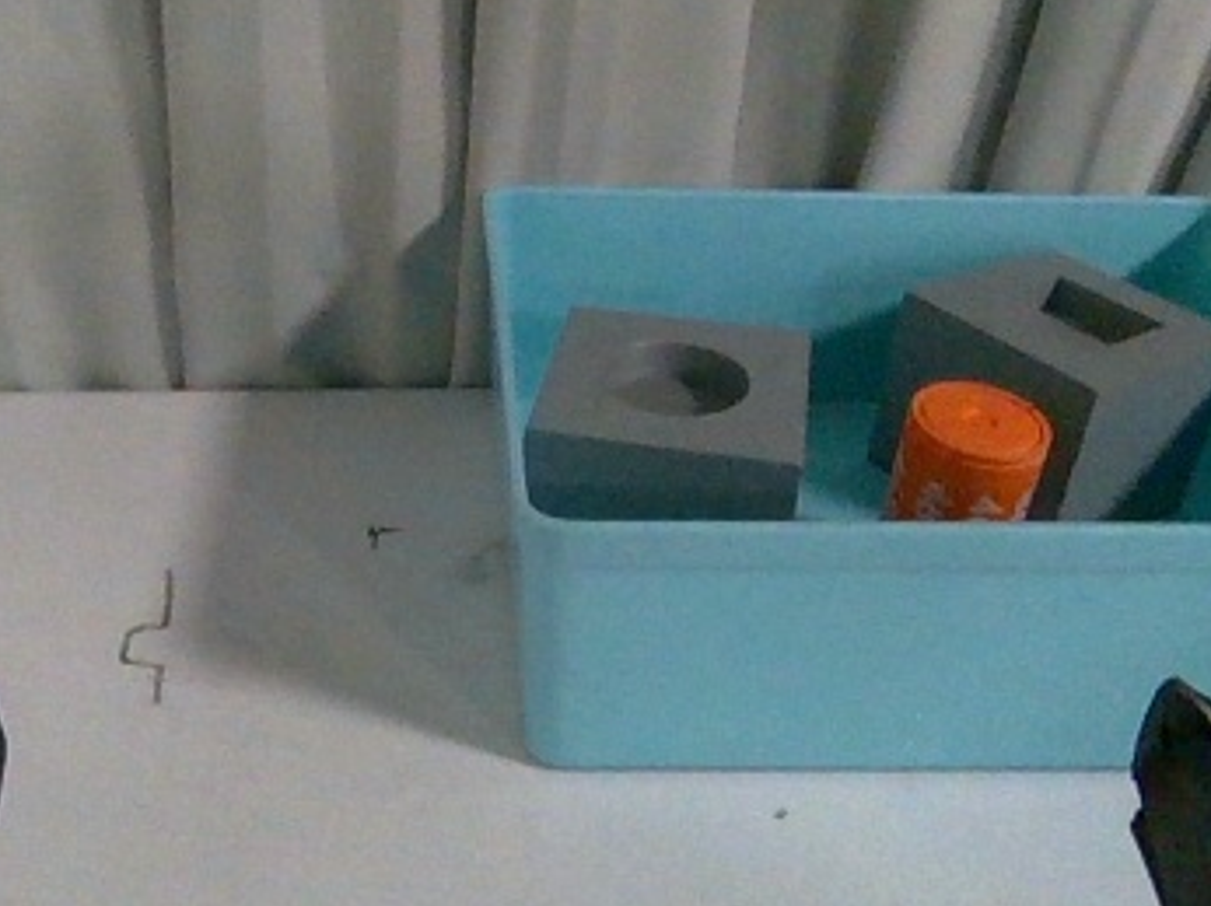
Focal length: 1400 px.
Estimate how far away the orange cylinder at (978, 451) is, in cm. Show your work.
True size: about 4.6 cm
Opposite edges: (897, 451), (1048, 451)
Size in the image = 1048 - 897 = 151 px
Depth = focal length * true size / size in the image = 1400 * 4.6 / 151 = 42.6 cm
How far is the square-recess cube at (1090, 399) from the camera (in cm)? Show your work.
True size: about 12.1 cm
Opposite edges: (895, 332), (1203, 439)
Size in the image = sqrt((1203 - 895)^2 + (439 - 332)^2) = 326 px
Depth = focal length * true size / size in the image = 1400 * 12.1 / 326 = 52.0 cm
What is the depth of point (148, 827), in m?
0.422
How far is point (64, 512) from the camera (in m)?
0.556
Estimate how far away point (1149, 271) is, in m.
0.595
